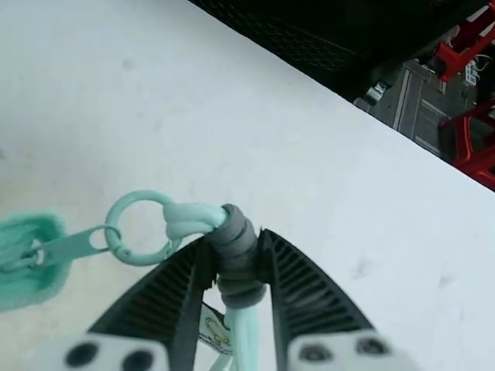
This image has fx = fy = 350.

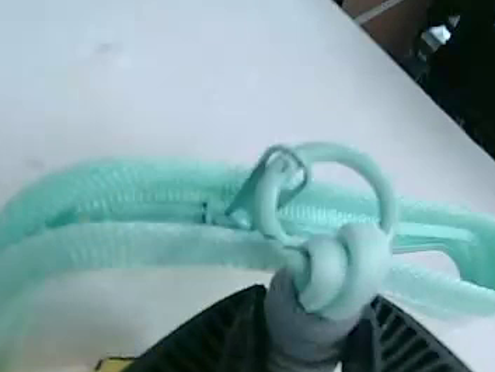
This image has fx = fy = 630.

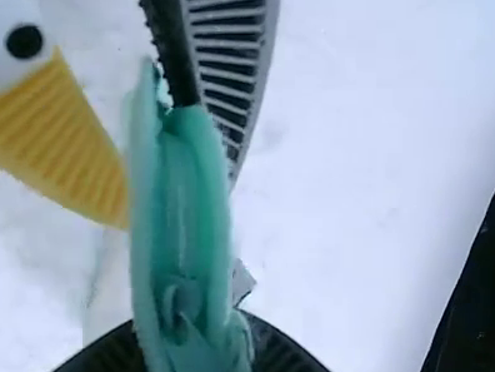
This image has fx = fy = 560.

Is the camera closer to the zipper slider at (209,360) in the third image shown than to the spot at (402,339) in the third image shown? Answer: yes
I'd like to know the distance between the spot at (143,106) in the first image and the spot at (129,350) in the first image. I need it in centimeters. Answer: 32 cm
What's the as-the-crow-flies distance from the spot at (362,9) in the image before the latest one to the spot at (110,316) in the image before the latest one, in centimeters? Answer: 122 cm
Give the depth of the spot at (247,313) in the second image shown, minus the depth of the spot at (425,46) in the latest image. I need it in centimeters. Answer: -30 cm
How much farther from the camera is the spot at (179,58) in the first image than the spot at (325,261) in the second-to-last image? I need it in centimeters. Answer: 28 cm
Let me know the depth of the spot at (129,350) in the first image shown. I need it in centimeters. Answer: 7 cm
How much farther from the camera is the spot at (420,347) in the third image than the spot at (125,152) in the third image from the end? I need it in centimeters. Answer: 18 cm
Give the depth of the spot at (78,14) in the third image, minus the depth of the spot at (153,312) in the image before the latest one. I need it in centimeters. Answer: -8 cm
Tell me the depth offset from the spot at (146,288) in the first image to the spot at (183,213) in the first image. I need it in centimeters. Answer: 3 cm
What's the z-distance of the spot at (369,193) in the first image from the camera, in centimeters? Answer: 42 cm
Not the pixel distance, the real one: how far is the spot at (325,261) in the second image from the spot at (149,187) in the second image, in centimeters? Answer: 6 cm
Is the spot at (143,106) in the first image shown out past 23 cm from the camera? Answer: yes
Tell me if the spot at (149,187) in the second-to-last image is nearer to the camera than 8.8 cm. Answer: no
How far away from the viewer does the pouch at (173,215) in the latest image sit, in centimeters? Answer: 13 cm
